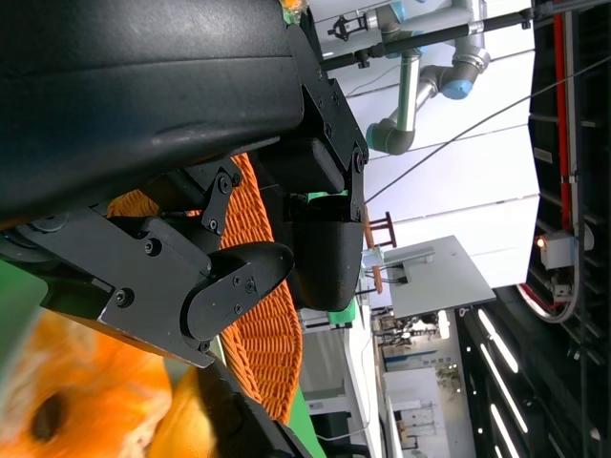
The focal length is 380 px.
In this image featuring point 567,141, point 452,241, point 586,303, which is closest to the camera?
point 452,241

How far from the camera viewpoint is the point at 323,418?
129.2cm

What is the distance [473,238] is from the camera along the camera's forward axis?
86.70 inches

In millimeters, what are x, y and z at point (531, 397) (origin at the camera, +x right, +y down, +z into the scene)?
(3036, 2313, 5095)

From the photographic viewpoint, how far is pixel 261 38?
7.9 centimetres

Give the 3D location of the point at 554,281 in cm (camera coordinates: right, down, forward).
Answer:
(287.0, 61.5, 437.1)

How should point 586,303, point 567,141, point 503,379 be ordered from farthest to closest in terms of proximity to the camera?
point 503,379 → point 586,303 → point 567,141

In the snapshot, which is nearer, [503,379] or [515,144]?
[515,144]

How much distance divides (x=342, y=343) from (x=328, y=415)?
1.145 ft

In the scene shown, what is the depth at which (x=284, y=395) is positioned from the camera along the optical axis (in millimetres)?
403

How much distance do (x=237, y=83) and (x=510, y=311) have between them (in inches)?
232.97

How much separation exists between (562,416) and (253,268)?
246.59 inches

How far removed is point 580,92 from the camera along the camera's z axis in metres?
3.12

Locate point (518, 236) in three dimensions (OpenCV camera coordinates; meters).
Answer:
(1.217, 0.037, 2.177)

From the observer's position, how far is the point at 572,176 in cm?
349.9

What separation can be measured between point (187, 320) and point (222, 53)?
0.06 metres

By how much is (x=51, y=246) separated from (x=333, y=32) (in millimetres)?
1465

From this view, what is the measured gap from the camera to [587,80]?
10.097 feet

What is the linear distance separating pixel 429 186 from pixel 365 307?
0.85 m

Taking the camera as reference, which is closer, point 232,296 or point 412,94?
point 232,296

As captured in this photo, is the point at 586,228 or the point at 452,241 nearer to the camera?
the point at 452,241

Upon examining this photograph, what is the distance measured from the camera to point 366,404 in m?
1.24

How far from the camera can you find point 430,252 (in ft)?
5.13
